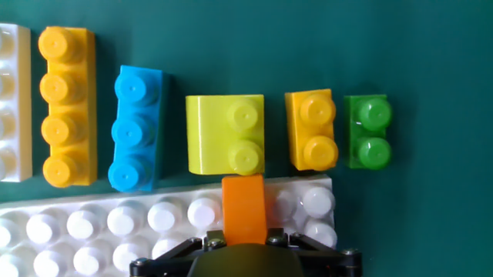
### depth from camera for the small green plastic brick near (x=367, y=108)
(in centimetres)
28.2 cm.

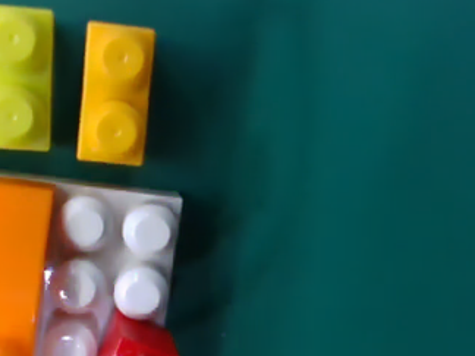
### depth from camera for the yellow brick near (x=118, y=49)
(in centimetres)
28.8 cm.

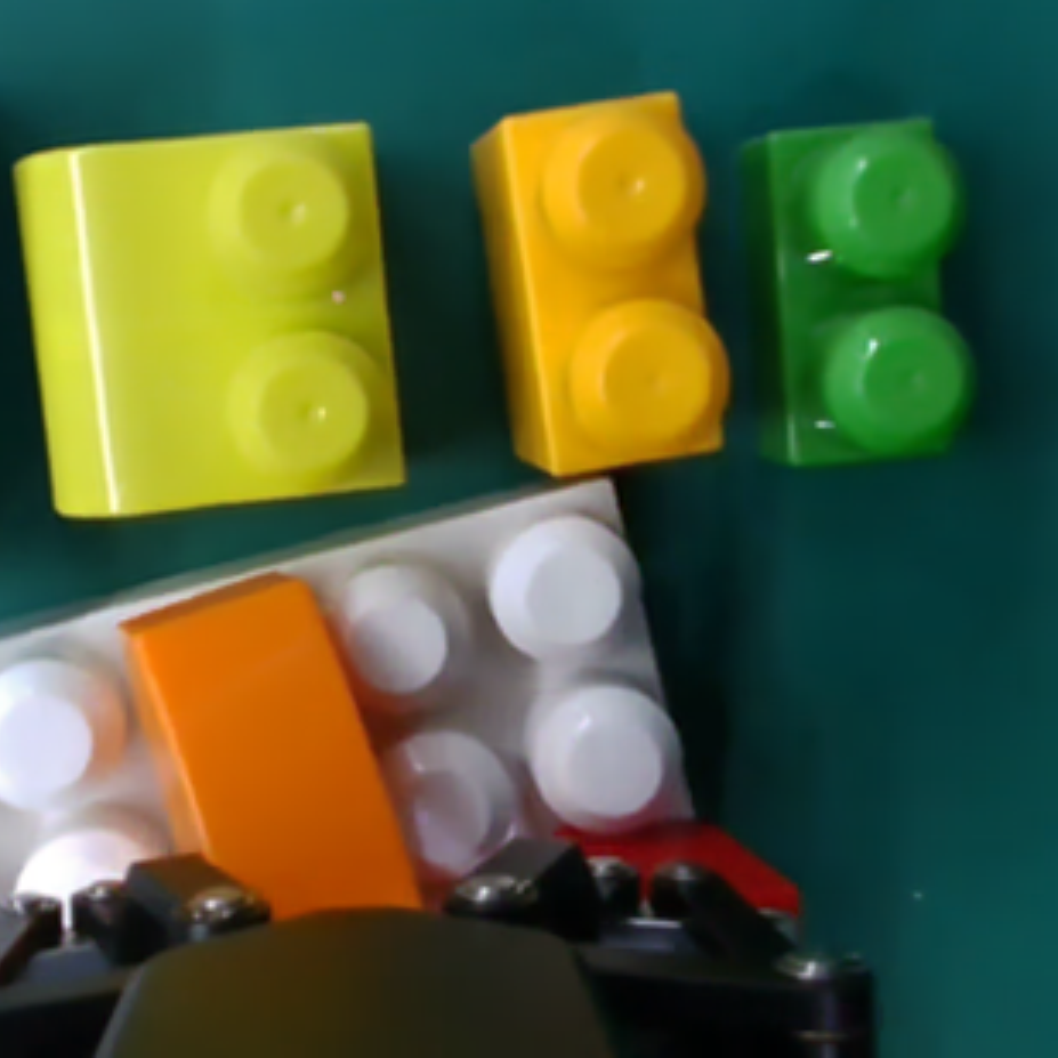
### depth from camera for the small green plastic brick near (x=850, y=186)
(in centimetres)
27.5 cm.

